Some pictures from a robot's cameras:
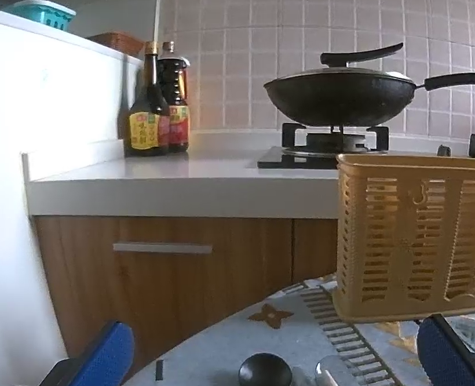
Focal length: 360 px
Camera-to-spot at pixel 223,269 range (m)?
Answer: About 0.468 m.
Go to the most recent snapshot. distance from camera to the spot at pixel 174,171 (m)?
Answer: It's 0.513 m away.
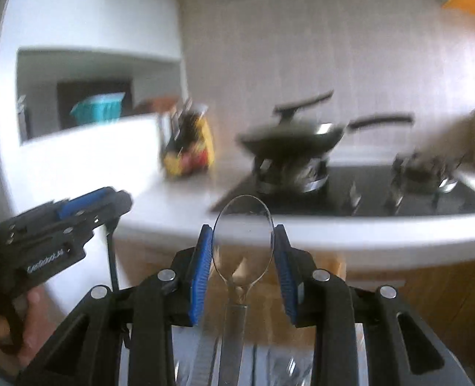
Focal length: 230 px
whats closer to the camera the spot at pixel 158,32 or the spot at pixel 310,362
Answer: The spot at pixel 310,362, I think.
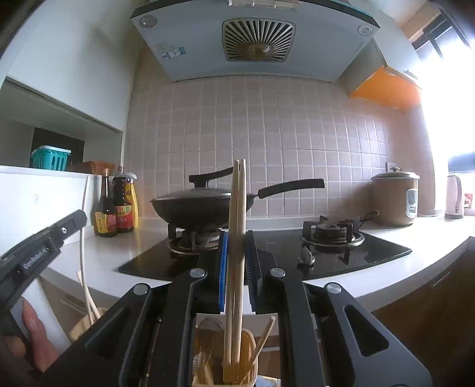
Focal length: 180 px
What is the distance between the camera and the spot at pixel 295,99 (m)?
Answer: It's roughly 0.794 m from the lens.
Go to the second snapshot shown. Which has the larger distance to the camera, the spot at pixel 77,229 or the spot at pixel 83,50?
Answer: It's the spot at pixel 83,50.
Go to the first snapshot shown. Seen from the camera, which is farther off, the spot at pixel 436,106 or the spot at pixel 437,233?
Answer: The spot at pixel 436,106 is the more distant one.
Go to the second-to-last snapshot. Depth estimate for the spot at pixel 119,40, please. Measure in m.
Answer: Depth: 0.567 m.
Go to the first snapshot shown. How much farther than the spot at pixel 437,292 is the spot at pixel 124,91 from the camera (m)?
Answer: 0.536 m more distance.
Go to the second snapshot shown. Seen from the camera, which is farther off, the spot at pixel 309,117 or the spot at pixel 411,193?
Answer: That would be the spot at pixel 309,117.
